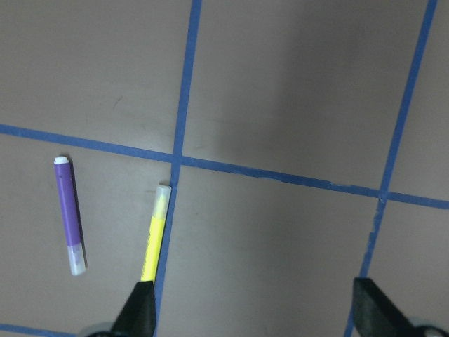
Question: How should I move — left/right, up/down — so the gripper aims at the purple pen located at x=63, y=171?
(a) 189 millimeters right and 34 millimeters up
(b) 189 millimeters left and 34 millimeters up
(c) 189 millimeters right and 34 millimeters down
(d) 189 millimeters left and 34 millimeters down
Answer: b

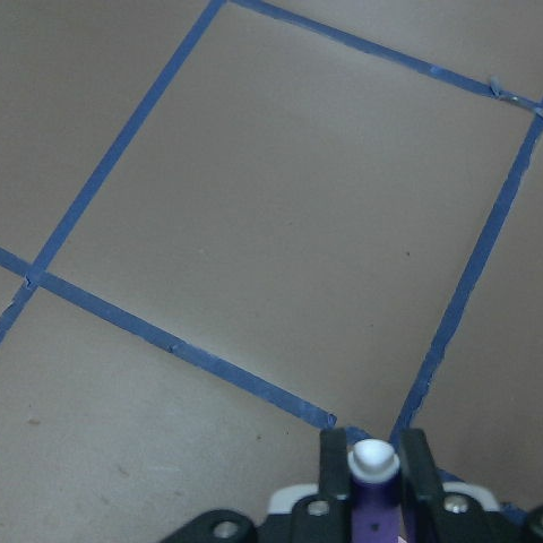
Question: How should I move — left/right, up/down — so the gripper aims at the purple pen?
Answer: 2 millimeters left and 12 millimeters up.

